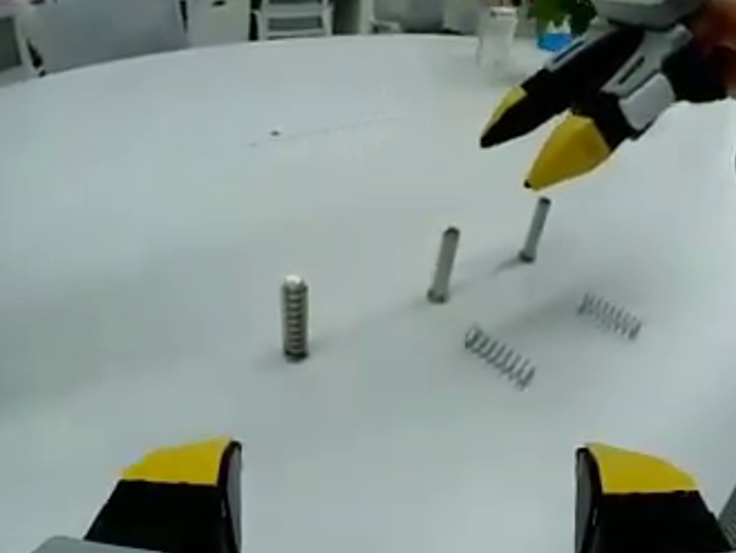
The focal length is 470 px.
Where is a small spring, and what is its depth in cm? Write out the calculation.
Pixel: (491, 348)
Endpoints: (468, 333), (532, 379)
Apparent size = sqrt((532 - 468)^2 + (379 - 333)^2) = 79 px
Physical size ≈ 5.4 cm
Depth = focal length * physical size / apparent size = 470 * 5.4 / 79 = 32.1 cm
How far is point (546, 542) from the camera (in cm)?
19.6
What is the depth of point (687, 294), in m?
0.395
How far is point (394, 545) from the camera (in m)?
0.190
